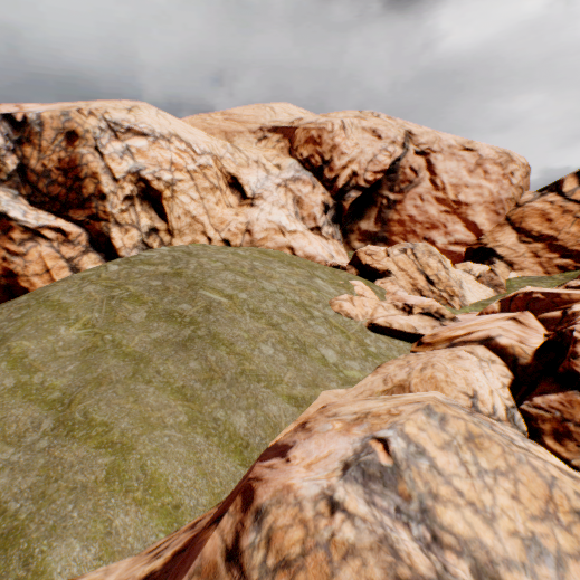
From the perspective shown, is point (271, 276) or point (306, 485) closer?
point (306, 485)

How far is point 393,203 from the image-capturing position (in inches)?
1599

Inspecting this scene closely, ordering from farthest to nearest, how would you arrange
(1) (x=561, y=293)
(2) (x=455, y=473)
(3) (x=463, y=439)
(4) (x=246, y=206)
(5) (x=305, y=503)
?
(4) (x=246, y=206)
(1) (x=561, y=293)
(3) (x=463, y=439)
(2) (x=455, y=473)
(5) (x=305, y=503)

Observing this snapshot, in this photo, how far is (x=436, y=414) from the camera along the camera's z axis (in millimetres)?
5140

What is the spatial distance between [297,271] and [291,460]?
71.3 feet

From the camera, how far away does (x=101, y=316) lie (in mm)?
17489

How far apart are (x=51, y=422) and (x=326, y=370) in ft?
34.9

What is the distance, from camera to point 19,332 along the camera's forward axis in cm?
1580

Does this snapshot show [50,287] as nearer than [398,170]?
Yes

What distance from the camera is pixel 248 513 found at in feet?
13.0

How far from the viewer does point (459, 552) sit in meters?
3.79

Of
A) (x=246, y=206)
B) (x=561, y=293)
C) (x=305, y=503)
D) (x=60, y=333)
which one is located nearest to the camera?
(x=305, y=503)

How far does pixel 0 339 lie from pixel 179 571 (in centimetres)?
1652

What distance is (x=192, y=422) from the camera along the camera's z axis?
483 inches

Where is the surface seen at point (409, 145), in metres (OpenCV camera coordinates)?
(13.22, -16.16, 40.21)

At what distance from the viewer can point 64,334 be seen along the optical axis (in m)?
15.9

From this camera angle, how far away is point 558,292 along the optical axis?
19710 mm

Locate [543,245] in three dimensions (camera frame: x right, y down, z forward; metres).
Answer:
(24.47, -4.44, 36.24)

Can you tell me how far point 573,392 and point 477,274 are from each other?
950 inches

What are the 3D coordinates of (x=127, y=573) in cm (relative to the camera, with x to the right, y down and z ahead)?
(-302, 525, 667)

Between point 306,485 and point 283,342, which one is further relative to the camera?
point 283,342

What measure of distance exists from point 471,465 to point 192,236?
26646 mm

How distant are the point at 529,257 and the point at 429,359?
1143 inches
